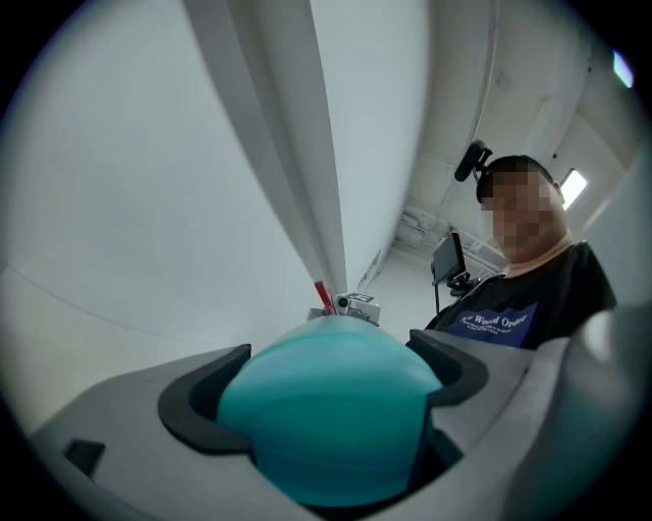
How far away from the viewer does point (192, 189) sit?
Answer:
26.3 centimetres
What's the camera depth reading for point (464, 241)?
Answer:
198.9 centimetres
From this vantage point, how far off is point (210, 281)?
Answer:
40.7 centimetres
Would point (366, 166) be farther from the viewpoint than point (360, 141)? Answer yes or no.
Answer:
yes
Point (189, 293) from point (366, 166), distance?
Answer:
75.2 centimetres
If I'm looking through this camera, how far away is point (396, 240)?
Answer:
284.4 centimetres
How far from the camera would you say point (189, 293) is?
Answer:
35.6 centimetres
